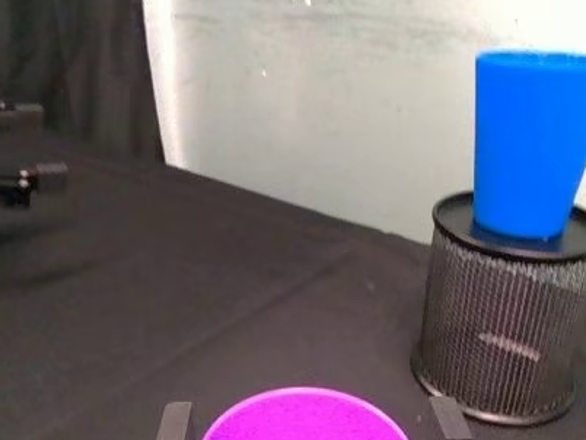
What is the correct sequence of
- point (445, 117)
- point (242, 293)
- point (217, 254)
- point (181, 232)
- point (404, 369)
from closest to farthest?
point (404, 369)
point (242, 293)
point (217, 254)
point (181, 232)
point (445, 117)

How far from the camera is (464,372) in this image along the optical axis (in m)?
0.295

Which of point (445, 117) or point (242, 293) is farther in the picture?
point (445, 117)

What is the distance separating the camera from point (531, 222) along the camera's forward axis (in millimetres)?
275

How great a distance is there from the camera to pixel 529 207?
0.272m

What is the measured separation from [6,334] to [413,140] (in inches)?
23.47

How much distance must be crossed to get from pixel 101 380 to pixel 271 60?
2.283 feet

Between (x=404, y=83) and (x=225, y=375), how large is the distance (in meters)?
0.568

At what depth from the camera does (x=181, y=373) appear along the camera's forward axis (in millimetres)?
324

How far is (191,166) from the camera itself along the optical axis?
1118mm

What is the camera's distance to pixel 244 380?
320mm

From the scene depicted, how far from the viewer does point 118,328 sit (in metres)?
0.365

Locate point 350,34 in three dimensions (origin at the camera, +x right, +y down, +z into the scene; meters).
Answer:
(0.080, -0.261, 0.814)

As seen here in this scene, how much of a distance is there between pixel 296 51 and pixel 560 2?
0.375 meters

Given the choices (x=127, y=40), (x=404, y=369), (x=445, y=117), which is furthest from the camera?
(x=127, y=40)

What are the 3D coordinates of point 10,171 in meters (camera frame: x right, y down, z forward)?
(-0.173, -0.030, 0.343)

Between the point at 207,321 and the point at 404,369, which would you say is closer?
the point at 404,369

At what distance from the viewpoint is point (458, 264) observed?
27.8cm

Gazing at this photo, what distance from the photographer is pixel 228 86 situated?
0.991 metres

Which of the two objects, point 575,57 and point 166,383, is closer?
point 575,57

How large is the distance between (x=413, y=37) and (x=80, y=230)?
0.495m

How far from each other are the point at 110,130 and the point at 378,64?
0.487m

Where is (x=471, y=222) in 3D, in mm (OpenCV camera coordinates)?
(90, 1, 295)
